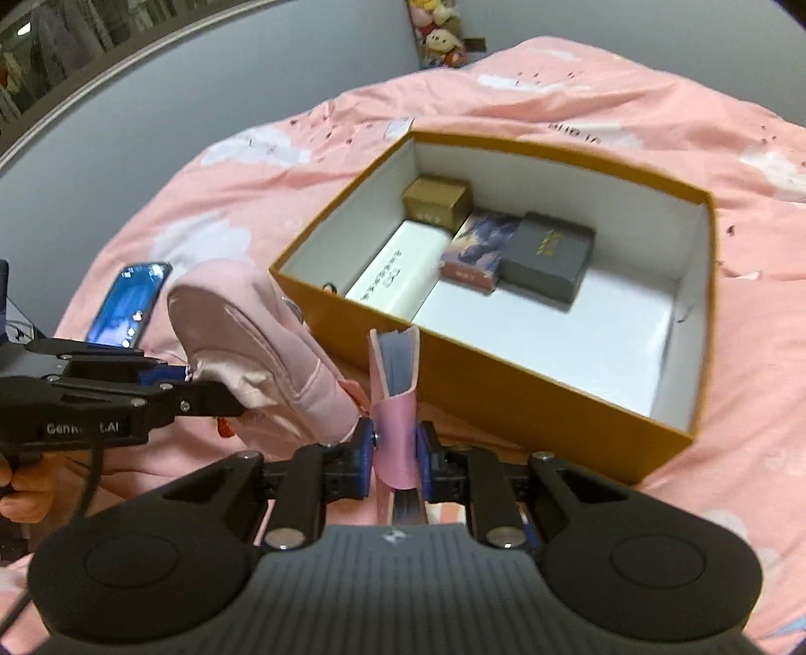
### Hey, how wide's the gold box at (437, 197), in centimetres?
7.1 cm wide.

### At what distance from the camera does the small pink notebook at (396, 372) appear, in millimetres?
138 mm or so.

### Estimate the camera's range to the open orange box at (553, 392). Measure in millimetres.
About 174 mm from the camera.

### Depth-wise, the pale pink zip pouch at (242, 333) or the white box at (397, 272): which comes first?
The pale pink zip pouch, I think.

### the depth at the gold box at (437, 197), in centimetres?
It's 35.5 cm away.

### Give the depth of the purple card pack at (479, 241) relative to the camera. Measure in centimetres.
Approximately 35.4 cm.

